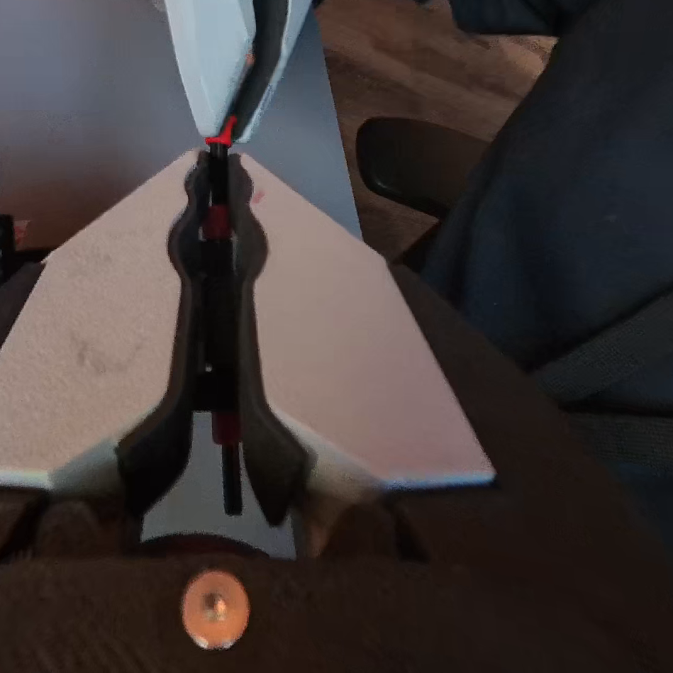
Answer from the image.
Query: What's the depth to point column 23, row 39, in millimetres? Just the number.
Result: 208
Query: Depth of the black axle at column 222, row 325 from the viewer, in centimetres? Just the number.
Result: 13.2
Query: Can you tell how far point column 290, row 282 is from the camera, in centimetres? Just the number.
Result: 9.2
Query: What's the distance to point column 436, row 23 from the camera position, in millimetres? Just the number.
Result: 1991
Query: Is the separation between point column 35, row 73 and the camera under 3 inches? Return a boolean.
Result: False
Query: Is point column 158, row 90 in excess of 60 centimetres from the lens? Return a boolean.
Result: False
